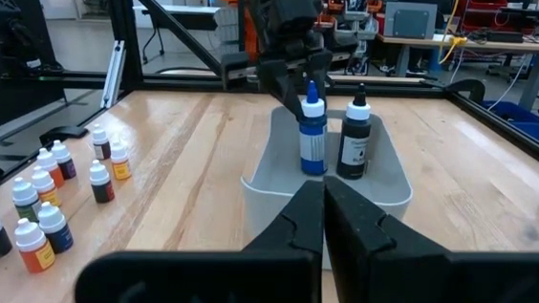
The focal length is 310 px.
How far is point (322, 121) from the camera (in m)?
0.361
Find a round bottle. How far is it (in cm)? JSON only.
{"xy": [26, 199], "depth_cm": 29.5}
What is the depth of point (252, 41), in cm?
241.5
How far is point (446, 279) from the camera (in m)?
0.035
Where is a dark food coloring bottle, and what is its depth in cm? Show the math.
Location: (357, 124)
Edge pixels: (341, 129), (369, 133)
Size in the image = sqrt((369 - 341)**2 + (133 - 129)**2) = 28 px
Real size ~ 3.3 cm
Depth = focal length * real size / size in the image = 310 * 3.3 / 28 = 36.5 cm
